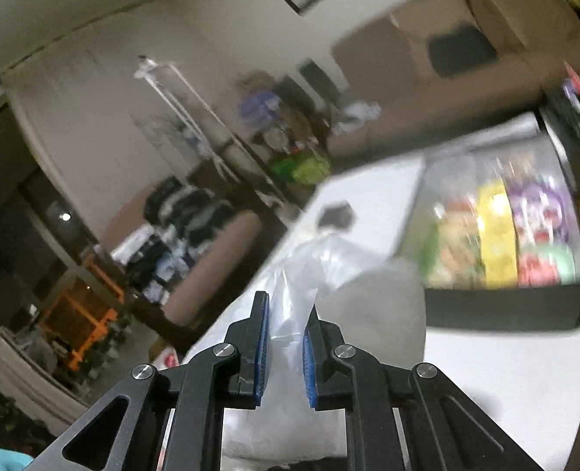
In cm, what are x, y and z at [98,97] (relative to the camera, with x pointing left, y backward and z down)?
(136.1, -136.8, -97.5)

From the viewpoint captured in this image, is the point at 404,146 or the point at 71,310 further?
the point at 71,310

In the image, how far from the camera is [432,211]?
0.453 m

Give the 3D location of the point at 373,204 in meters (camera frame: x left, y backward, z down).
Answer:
(-0.233, -0.720, -0.085)

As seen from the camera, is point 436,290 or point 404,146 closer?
point 436,290

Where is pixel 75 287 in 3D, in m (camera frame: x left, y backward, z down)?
(2.613, -2.475, 0.670)

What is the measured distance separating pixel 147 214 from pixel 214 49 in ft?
5.627

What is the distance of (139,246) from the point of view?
1.119 metres

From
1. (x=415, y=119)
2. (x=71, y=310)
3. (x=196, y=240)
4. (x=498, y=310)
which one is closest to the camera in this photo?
(x=498, y=310)

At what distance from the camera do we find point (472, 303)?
0.263 metres

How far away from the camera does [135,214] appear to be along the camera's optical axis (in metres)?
1.474

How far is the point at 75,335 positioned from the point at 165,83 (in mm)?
3039

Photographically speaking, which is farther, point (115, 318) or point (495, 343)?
point (115, 318)

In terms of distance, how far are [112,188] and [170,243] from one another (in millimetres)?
673

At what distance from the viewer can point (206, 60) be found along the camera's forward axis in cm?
196.5

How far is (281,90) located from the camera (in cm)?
196.9

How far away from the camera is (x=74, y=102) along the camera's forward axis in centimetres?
124.4

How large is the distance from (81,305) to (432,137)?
3772mm

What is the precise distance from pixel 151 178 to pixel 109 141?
1.384ft

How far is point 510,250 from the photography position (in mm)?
292

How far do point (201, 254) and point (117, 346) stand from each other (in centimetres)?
243.8

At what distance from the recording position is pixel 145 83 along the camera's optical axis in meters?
1.605

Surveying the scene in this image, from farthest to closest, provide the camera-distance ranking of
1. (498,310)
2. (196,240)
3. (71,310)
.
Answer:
(71,310) → (196,240) → (498,310)
